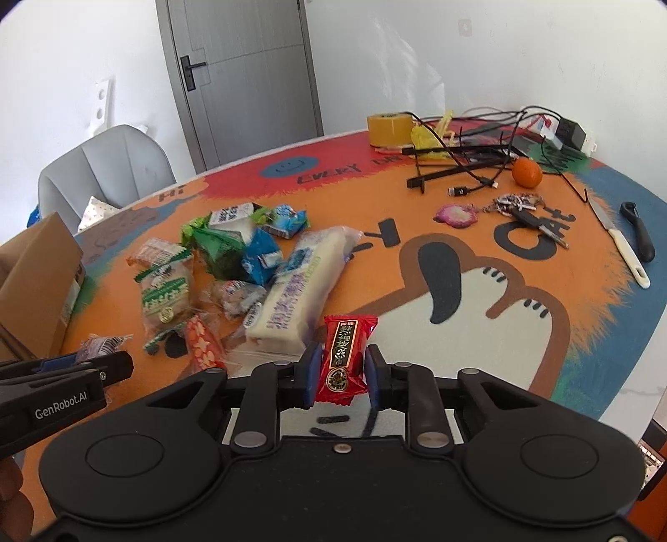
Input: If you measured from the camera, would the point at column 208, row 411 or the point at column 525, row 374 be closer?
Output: the point at column 208, row 411
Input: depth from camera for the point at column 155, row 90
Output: 1.293 metres
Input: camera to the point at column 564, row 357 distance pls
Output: 0.158 metres
